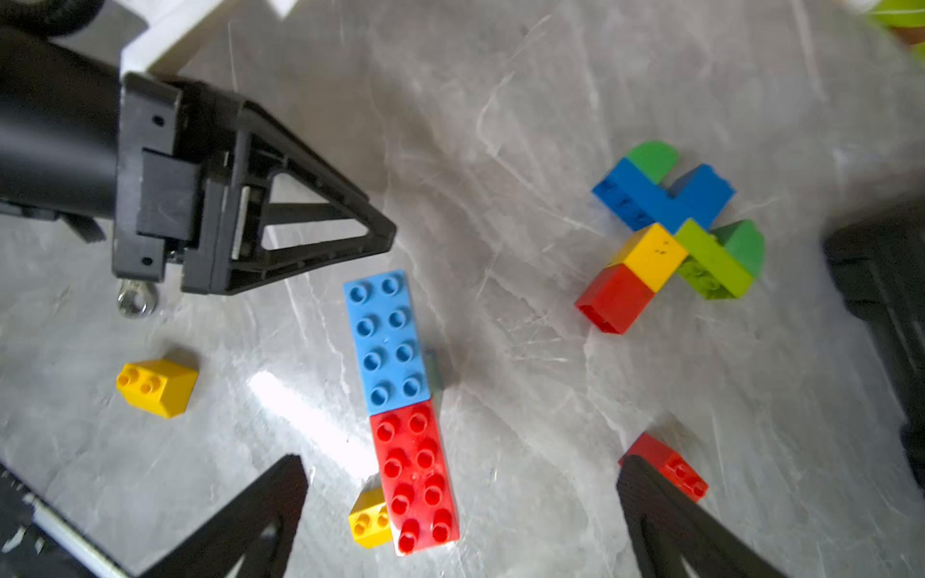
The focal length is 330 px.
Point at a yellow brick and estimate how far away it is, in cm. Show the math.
Position in the image: (653, 256)
Endpoints: (636, 274), (669, 233)
Size in pixels = √((669 − 636)² + (274 − 233)²) = 53 px
Real size ≈ 3.8 cm
Depth = focal length × real size ÷ size in pixels = 330 × 3.8 ÷ 53 = 23.7 cm
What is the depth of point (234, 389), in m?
0.253
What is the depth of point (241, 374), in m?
0.254
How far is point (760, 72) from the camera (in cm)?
28.7
